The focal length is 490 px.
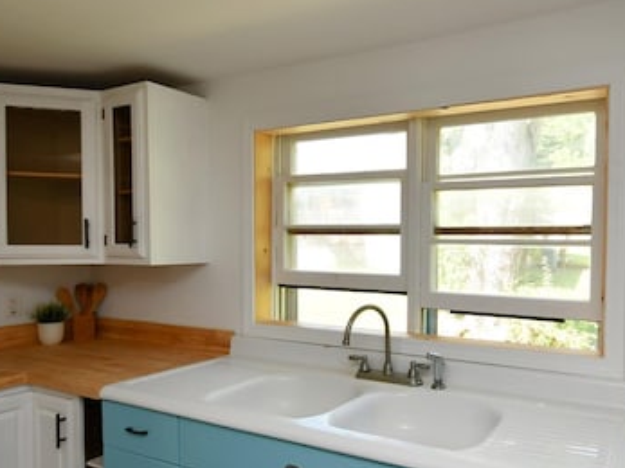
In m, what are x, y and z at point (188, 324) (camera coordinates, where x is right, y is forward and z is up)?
(-0.60, 2.68, -0.47)

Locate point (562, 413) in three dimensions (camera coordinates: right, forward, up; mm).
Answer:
(796, 1429, -571)

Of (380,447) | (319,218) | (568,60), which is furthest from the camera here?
(319,218)

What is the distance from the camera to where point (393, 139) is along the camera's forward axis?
6.99 ft

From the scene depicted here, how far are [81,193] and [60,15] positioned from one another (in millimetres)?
897

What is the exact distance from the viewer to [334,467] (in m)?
1.38

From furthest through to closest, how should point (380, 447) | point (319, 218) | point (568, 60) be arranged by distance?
point (319, 218), point (568, 60), point (380, 447)

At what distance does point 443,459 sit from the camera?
1.19 meters

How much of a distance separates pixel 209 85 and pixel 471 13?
142cm

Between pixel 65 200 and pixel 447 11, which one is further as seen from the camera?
pixel 65 200

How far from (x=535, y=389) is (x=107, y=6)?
197 centimetres

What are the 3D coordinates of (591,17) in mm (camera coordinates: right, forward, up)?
(931, 1518, 727)

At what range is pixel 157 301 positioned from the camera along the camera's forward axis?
9.27 ft

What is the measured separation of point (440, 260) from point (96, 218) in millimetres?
1670

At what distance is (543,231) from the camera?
5.65 ft

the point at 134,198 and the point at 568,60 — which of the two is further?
the point at 134,198

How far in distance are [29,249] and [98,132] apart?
0.63 m

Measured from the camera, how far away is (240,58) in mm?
2293

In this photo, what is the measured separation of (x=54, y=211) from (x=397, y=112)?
1758 mm

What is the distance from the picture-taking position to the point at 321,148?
2394mm

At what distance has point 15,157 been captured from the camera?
261cm

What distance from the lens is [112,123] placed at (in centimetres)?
256

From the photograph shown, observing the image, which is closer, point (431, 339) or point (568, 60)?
point (568, 60)
